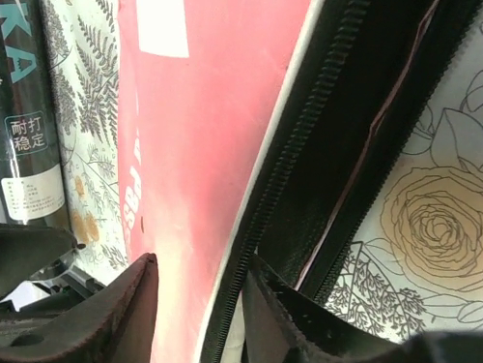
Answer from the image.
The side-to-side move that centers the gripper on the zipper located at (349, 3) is 3.3 cm right.
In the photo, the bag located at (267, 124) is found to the right of the gripper.
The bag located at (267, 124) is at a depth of 11.0 cm.
